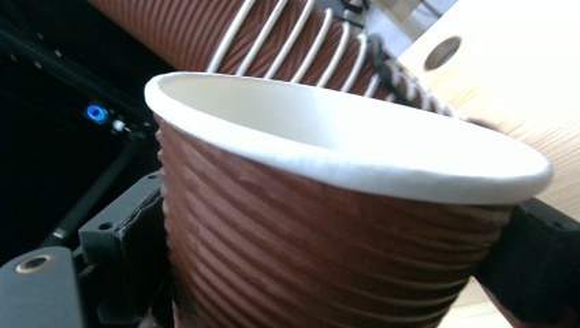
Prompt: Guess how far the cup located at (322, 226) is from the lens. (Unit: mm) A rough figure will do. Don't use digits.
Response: Forty-seven millimetres

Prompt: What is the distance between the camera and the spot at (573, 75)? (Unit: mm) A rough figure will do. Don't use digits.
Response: Two hundred seven millimetres

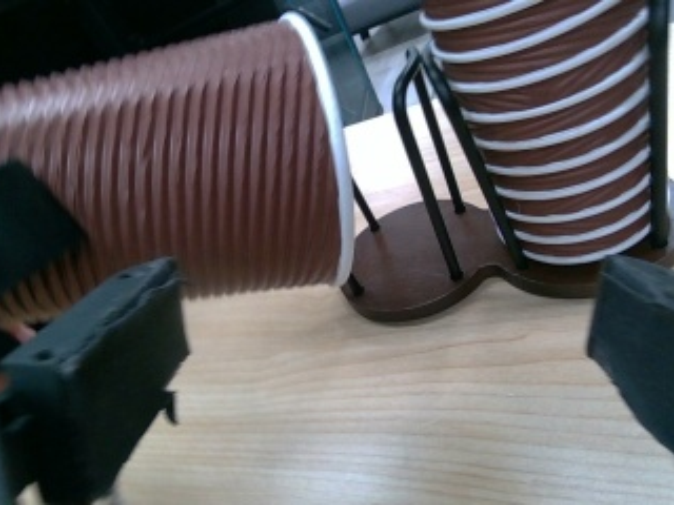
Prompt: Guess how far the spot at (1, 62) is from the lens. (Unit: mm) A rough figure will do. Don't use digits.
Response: One thousand one hundred forty-nine millimetres

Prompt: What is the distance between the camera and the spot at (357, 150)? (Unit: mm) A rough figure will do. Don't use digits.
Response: Four hundred ninety-eight millimetres

